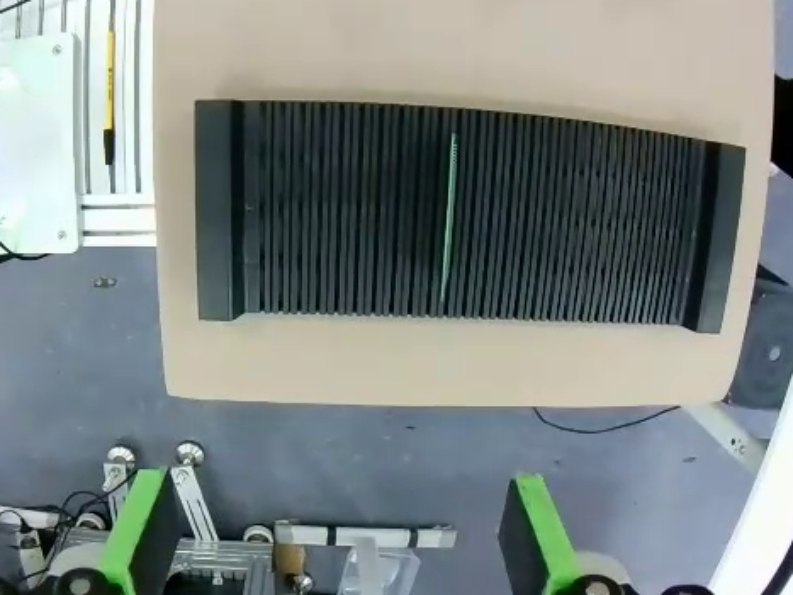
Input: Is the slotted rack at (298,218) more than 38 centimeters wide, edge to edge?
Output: No
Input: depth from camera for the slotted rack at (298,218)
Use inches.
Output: 19.4 inches
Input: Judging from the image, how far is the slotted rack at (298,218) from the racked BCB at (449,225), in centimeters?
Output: 12.6 centimeters
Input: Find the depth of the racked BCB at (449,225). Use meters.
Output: 0.497 meters
